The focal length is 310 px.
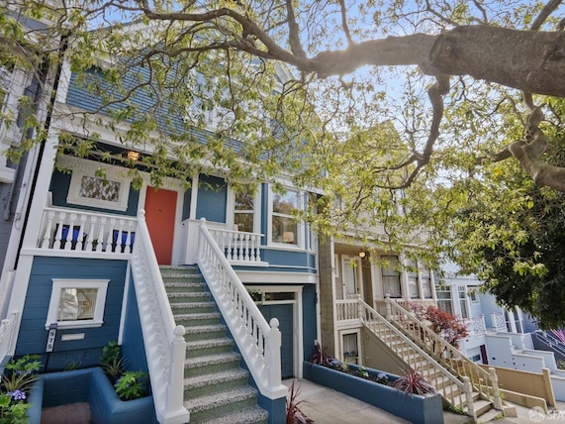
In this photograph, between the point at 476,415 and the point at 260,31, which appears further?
the point at 476,415

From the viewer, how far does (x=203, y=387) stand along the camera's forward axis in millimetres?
4471

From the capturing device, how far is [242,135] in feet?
29.5

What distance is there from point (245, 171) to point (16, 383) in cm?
461

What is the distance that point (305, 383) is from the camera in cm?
835

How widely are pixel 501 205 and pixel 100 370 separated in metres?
8.00

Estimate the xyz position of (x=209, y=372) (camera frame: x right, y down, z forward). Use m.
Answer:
(-1.16, 2.54, 4.83)

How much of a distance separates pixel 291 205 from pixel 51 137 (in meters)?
6.26

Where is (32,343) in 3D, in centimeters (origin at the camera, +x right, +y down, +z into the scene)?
(-440, 230, 534)

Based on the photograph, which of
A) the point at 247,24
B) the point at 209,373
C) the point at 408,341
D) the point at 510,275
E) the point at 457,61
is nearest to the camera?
the point at 457,61

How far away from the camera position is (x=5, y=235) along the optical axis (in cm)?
597

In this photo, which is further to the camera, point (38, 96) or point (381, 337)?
point (381, 337)

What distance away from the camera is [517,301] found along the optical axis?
7.34 m

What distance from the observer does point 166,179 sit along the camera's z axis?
8.44 m

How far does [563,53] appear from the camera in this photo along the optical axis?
5.50 feet

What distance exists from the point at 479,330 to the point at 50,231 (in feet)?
68.8

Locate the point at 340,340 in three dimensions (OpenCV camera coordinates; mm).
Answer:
(1804, 3966, 9521)

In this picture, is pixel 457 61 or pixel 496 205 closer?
pixel 457 61

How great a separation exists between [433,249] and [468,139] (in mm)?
2364

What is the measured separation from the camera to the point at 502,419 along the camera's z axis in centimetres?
806

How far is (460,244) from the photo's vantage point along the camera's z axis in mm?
6976

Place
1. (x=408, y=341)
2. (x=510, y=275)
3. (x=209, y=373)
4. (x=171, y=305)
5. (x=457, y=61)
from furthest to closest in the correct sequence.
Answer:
(x=408, y=341) > (x=510, y=275) > (x=171, y=305) > (x=209, y=373) > (x=457, y=61)

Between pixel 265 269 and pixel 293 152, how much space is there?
3288mm
